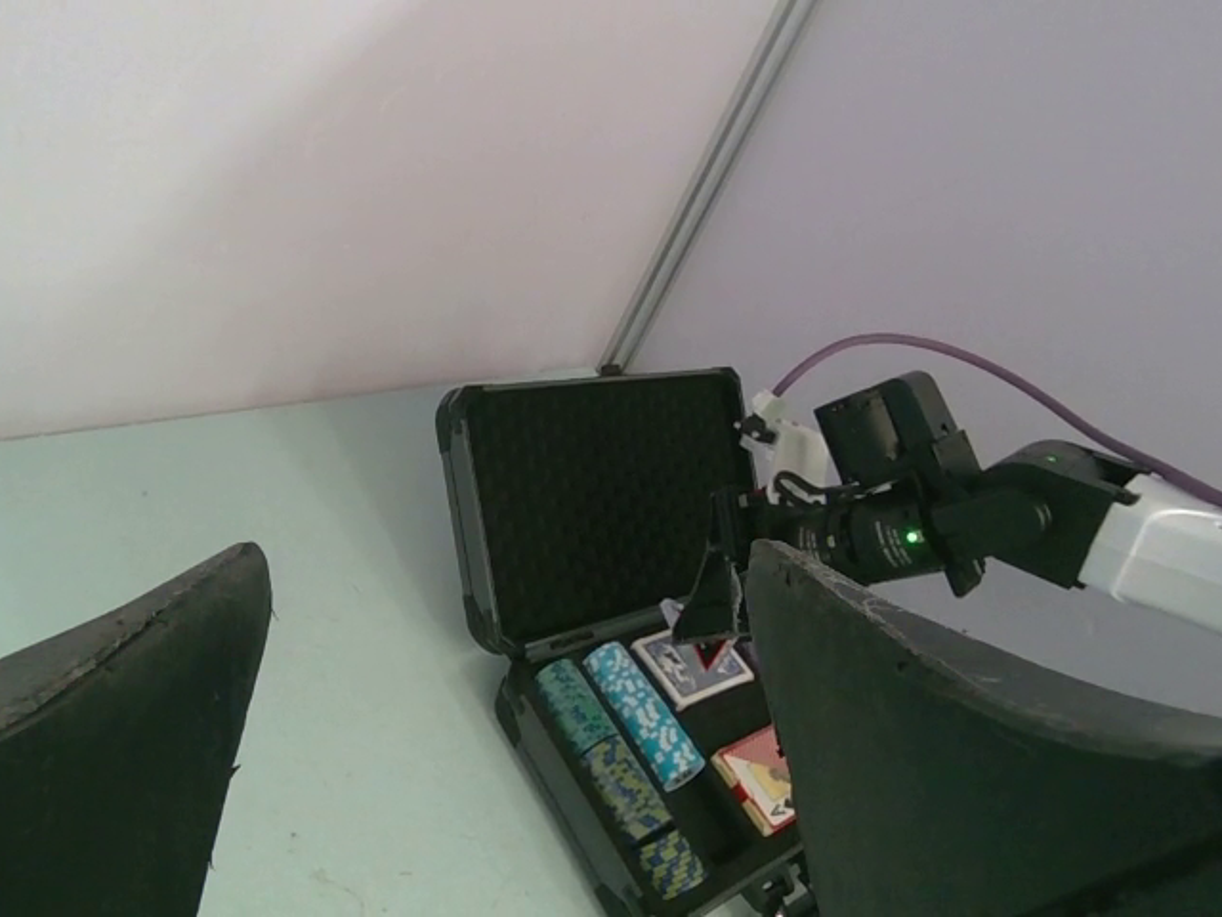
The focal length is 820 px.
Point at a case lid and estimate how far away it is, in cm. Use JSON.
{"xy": [585, 459], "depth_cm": 69.9}
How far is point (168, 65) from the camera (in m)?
0.56
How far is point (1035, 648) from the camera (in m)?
0.78
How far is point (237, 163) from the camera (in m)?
0.64
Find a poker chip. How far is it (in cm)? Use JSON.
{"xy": [619, 778], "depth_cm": 56.8}
